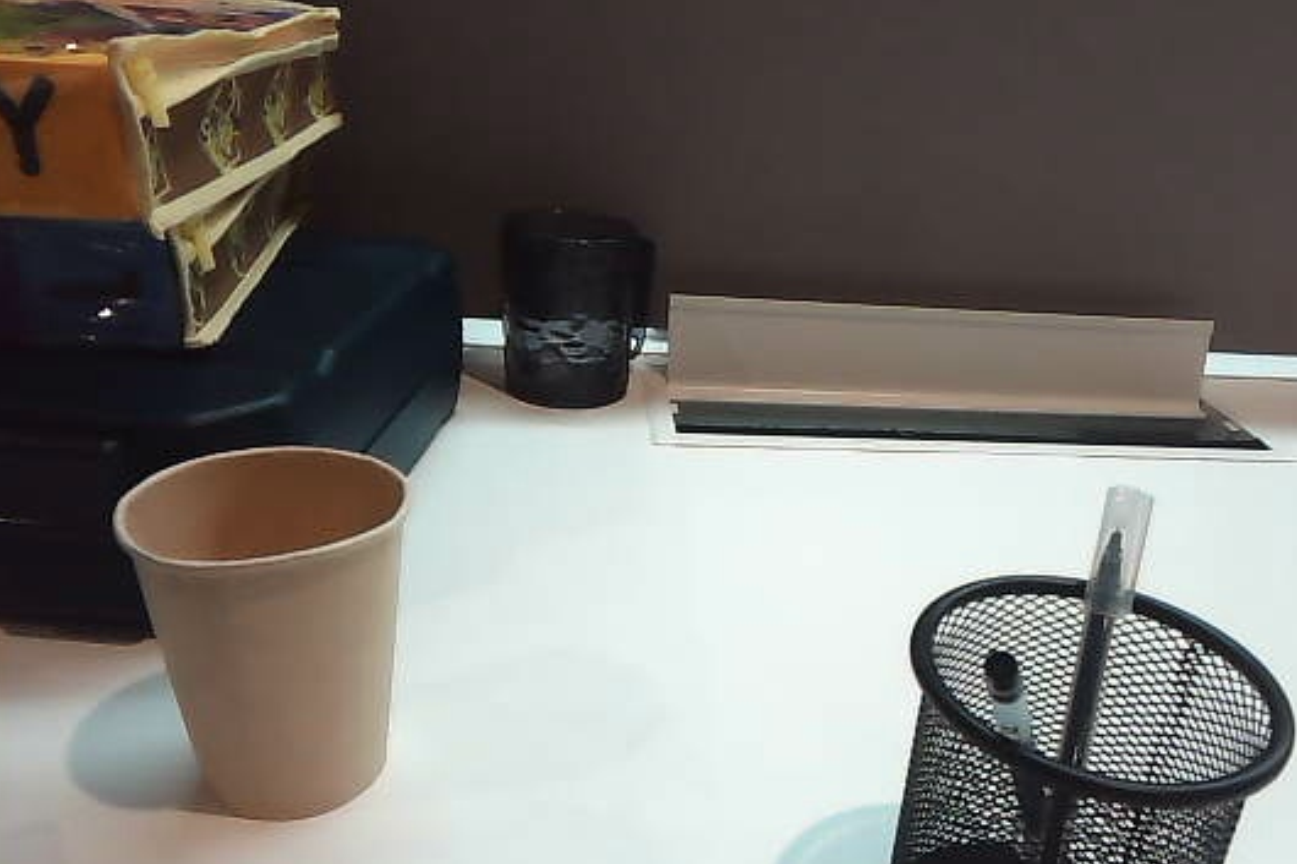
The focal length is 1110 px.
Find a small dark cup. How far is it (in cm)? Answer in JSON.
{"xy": [576, 268], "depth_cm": 62.1}
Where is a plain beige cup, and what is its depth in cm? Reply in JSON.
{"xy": [282, 688], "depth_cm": 30.7}
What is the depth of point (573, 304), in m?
0.631
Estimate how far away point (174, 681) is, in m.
0.313
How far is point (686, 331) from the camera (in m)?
0.698
